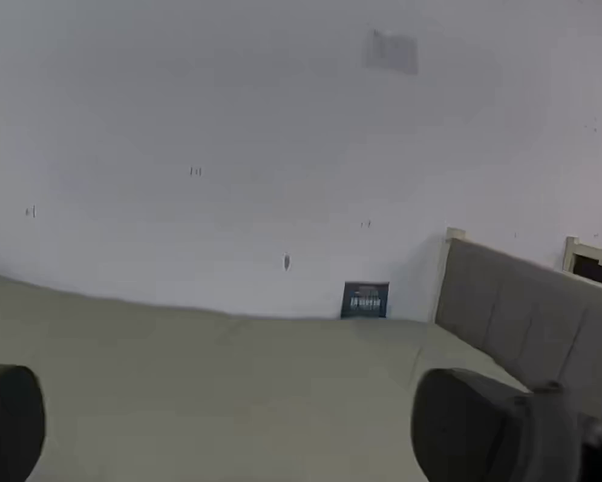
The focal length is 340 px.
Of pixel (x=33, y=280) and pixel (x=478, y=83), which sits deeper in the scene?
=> pixel (x=478, y=83)
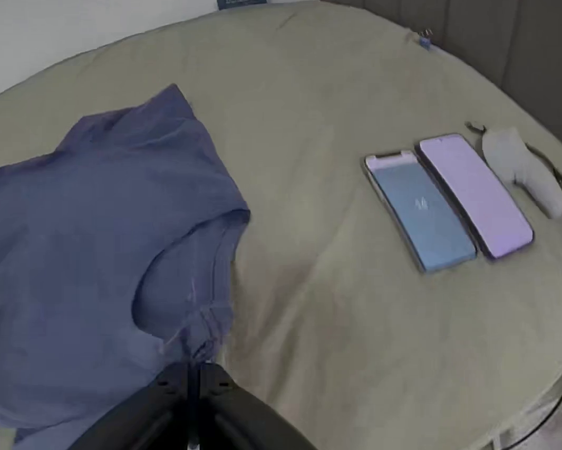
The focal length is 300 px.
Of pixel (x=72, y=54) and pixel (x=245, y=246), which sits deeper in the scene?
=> pixel (x=72, y=54)
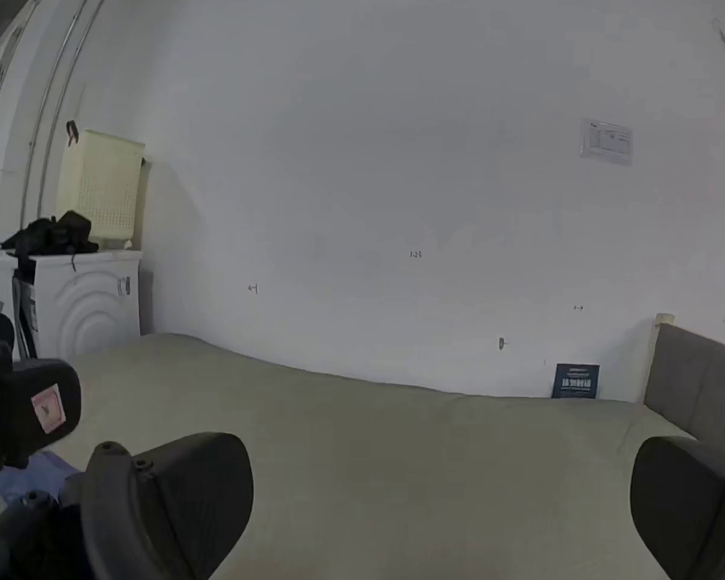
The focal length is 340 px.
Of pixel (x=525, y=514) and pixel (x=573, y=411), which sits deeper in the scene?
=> pixel (x=573, y=411)
